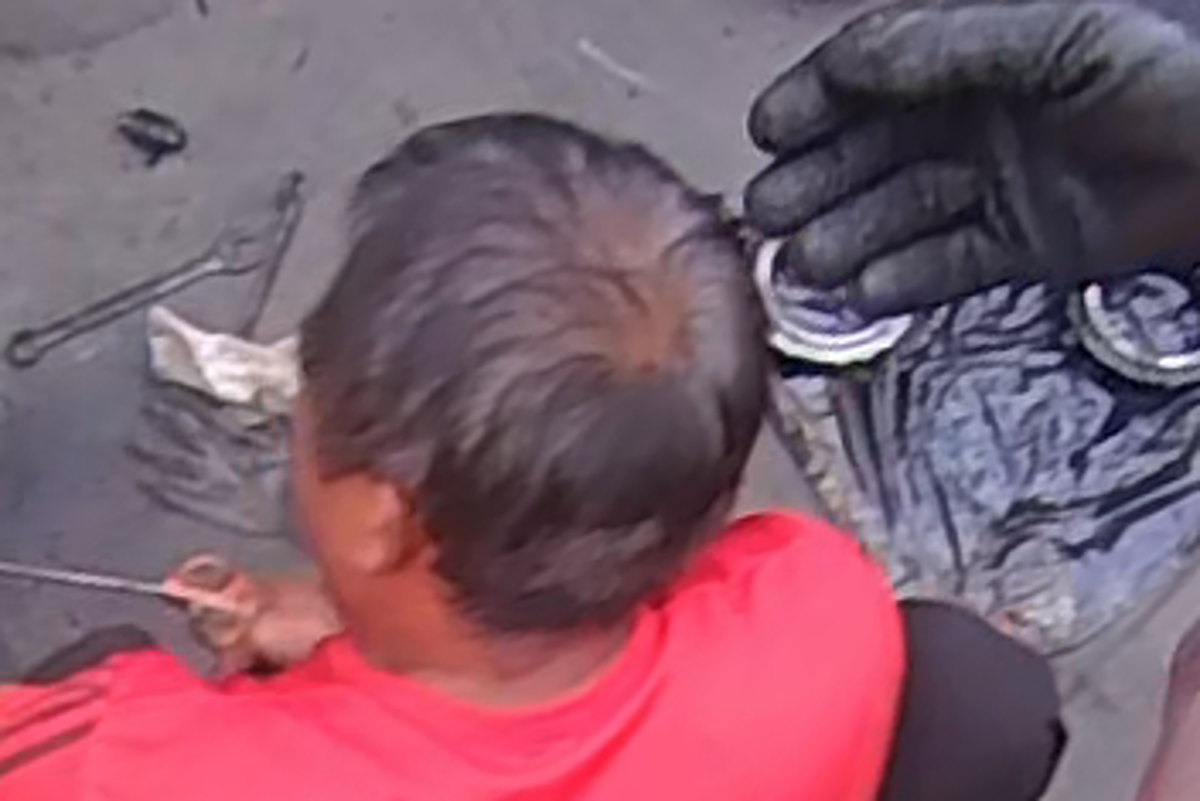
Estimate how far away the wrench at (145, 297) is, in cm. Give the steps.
Edge pixels: (3, 356), (263, 244)
Actual span parallel to the image plane: about 23.6 cm
Span in the image = sqrt((263 - 3)^2 + (356 - 244)^2) = 283 px
Focal length: about 1980 px
Depth = focal length * actual span / span in the image = 1980 * 23.6 / 283 = 165.1 cm
